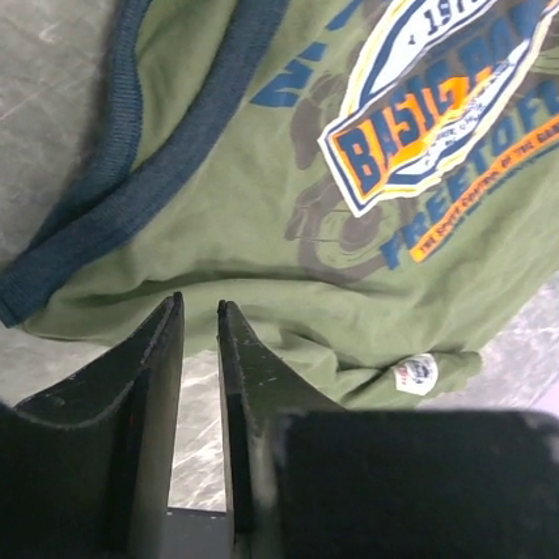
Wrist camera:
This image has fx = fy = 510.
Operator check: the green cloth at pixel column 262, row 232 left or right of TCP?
right
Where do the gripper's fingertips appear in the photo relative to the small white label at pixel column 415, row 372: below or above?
Above.
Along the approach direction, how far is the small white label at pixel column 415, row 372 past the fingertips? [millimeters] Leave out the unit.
99
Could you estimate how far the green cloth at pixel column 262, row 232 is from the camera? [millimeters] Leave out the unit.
251
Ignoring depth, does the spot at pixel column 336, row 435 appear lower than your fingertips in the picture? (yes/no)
Yes.
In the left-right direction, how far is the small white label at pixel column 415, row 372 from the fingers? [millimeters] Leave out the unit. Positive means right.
156
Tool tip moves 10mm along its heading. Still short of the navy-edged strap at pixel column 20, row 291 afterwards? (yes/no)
Yes.
